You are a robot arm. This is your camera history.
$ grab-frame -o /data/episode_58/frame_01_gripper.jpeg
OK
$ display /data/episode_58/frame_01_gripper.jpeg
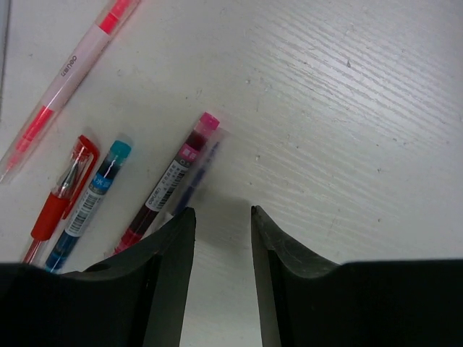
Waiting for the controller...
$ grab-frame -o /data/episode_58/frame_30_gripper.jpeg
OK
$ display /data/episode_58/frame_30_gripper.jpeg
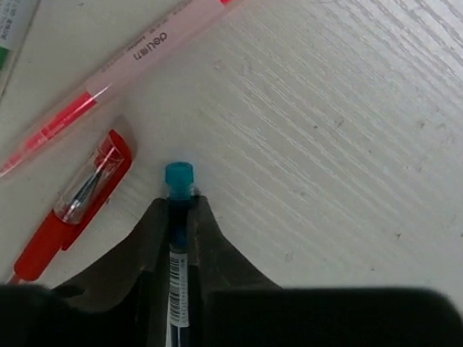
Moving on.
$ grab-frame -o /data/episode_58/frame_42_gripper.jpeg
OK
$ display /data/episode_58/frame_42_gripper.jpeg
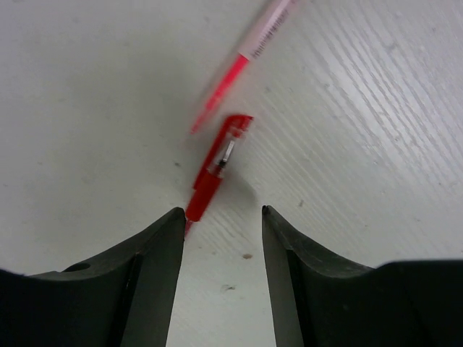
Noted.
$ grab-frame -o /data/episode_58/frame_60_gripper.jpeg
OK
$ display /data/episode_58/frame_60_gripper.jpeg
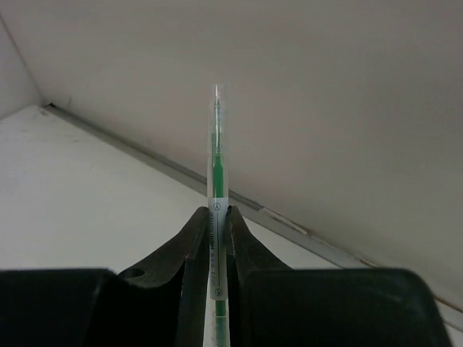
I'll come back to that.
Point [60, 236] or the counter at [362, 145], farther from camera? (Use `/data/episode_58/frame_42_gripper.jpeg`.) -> point [60, 236]
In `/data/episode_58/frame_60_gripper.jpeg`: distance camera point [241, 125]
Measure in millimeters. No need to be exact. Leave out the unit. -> 430
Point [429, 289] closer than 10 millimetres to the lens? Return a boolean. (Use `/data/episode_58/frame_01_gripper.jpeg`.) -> False
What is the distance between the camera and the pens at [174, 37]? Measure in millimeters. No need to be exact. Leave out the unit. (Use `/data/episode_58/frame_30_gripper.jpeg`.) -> 127
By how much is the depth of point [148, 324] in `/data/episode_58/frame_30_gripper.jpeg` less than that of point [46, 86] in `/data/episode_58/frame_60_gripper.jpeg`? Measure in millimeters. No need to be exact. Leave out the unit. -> 617
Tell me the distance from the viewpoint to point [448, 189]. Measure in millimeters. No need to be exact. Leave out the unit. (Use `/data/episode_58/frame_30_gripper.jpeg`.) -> 147
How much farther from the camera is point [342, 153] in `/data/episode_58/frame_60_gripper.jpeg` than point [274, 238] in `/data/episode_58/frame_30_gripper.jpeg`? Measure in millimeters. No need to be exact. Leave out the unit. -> 211
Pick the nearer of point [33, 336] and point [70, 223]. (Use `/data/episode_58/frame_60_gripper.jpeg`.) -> point [33, 336]
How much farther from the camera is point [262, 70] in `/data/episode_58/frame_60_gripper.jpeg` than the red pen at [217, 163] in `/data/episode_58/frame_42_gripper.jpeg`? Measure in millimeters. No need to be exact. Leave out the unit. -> 203
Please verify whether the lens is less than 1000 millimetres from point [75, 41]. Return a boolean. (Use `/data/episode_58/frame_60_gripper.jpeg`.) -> True
